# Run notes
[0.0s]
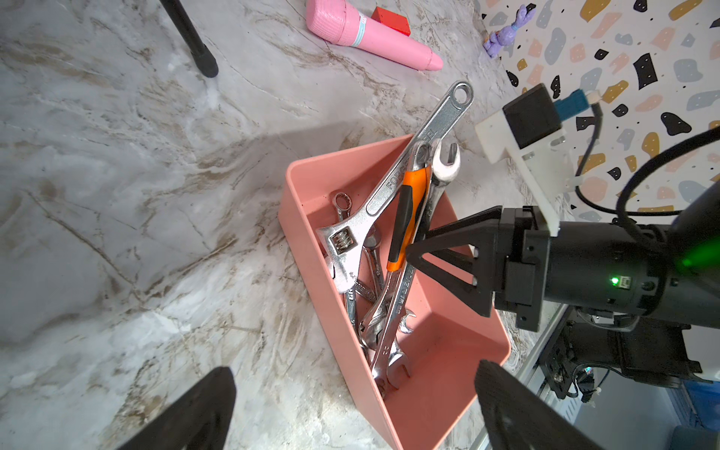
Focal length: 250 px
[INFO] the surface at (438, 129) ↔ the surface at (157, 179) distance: 0.254 m.
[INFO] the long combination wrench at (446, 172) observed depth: 0.230 m.
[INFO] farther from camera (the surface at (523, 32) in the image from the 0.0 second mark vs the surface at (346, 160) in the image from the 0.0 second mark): The surface at (523, 32) in the image from the 0.0 second mark.
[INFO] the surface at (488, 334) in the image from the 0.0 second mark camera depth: 0.268 m.
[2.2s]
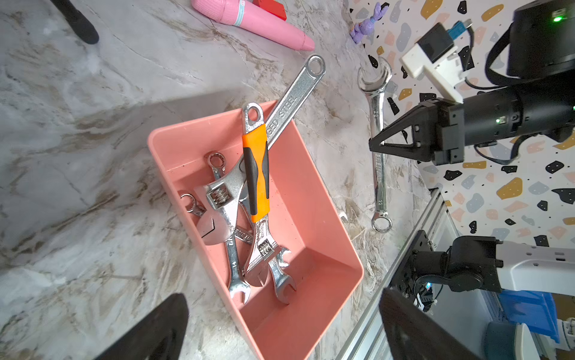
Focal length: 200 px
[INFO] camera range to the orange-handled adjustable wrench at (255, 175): 0.215 m.
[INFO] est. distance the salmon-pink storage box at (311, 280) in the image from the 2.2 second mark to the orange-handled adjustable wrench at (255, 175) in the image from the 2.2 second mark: 0.171 m.
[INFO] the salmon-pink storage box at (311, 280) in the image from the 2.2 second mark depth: 0.291 m.
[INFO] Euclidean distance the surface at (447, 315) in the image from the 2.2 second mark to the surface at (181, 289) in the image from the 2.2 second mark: 0.636 m.
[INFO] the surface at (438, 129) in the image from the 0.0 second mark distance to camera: 0.244 m.
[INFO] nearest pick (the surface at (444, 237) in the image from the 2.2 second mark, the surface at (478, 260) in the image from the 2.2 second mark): The surface at (478, 260) in the image from the 2.2 second mark.
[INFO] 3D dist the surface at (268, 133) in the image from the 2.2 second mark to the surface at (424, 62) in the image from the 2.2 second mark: 0.201 m.
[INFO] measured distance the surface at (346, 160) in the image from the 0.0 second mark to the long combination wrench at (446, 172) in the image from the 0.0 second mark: 0.091 m.
